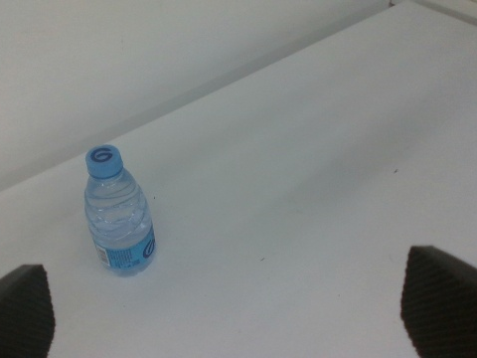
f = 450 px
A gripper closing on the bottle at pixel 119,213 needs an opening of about 6.1 cm.
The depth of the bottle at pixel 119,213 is 42.8 cm.
